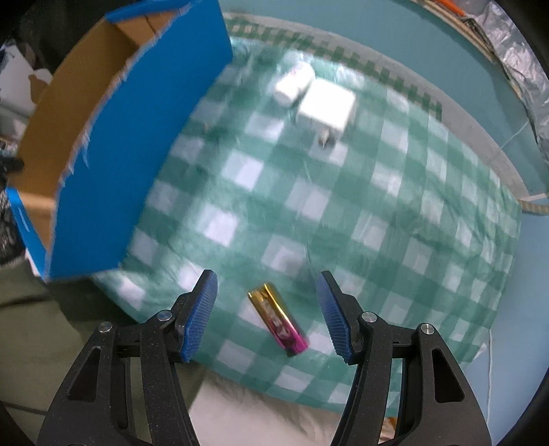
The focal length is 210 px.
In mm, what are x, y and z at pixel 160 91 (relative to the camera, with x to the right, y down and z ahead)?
(-93, -115, 143)

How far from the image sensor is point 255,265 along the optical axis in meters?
0.191

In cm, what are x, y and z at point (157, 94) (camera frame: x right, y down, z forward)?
(-9.5, -11.1, 14.2)

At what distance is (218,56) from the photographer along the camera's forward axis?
18.3cm

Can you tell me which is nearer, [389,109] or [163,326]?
[163,326]

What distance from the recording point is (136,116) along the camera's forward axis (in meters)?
0.134

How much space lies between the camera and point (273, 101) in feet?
0.663

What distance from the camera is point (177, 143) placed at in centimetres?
20.7

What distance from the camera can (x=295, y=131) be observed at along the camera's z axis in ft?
0.650

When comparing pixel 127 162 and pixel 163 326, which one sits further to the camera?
pixel 127 162

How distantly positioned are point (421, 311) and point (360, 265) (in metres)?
0.102

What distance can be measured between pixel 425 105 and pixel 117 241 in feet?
2.916

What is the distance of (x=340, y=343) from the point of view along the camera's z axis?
0.072 meters

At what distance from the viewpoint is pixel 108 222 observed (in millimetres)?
158

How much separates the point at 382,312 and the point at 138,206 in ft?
0.910

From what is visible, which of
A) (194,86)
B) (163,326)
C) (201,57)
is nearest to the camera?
(163,326)

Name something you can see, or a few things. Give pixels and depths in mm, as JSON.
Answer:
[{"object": "battery", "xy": [277, 318], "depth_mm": 178}]

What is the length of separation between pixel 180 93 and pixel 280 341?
25.8 centimetres
